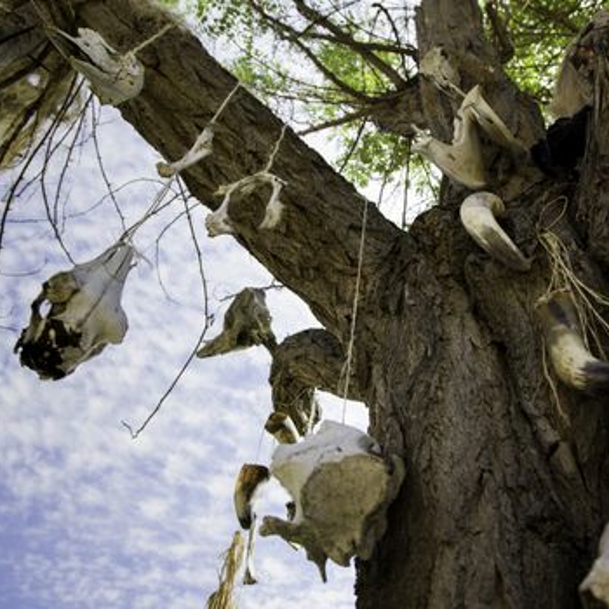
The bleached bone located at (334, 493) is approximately 0.19 m in width.
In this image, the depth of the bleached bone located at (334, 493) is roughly 1.74 m.
